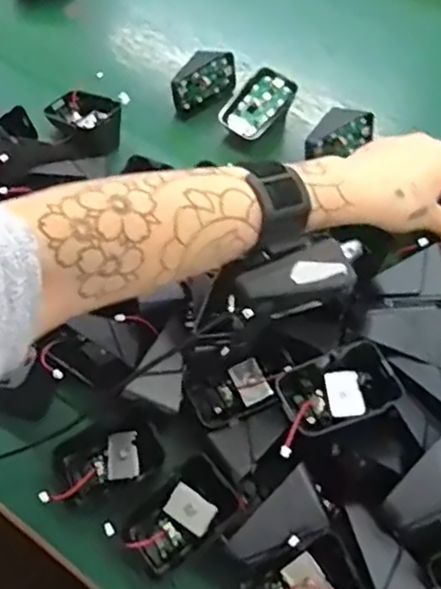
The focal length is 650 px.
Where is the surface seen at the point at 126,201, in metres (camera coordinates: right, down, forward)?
(-0.049, -0.048, 0.329)

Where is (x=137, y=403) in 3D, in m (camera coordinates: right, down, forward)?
(-0.053, 0.068, 0.418)

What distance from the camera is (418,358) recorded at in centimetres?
43.1

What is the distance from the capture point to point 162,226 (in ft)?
1.106

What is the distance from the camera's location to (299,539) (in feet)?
1.251

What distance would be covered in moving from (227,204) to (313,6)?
0.574 m

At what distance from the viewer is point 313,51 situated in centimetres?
83.4

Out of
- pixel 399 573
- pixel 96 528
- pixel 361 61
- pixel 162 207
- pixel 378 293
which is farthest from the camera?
pixel 361 61

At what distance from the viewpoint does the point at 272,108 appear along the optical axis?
570mm

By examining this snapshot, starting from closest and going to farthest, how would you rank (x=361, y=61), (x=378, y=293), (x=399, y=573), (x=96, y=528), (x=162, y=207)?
1. (x=162, y=207)
2. (x=399, y=573)
3. (x=96, y=528)
4. (x=378, y=293)
5. (x=361, y=61)

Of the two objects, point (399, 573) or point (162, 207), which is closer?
point (162, 207)

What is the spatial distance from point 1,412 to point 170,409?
11.0 centimetres

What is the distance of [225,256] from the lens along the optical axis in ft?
1.260

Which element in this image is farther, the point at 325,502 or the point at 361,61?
the point at 361,61

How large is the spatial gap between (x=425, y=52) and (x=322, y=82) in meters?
0.133

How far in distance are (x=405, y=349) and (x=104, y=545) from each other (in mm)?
225

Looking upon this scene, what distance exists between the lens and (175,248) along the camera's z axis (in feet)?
1.138

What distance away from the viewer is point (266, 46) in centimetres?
85.9

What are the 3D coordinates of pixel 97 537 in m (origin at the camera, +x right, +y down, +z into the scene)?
(-0.076, 0.148, 0.411)

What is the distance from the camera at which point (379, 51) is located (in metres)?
0.809

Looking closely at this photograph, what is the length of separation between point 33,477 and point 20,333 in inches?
6.02

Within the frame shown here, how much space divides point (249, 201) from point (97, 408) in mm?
161
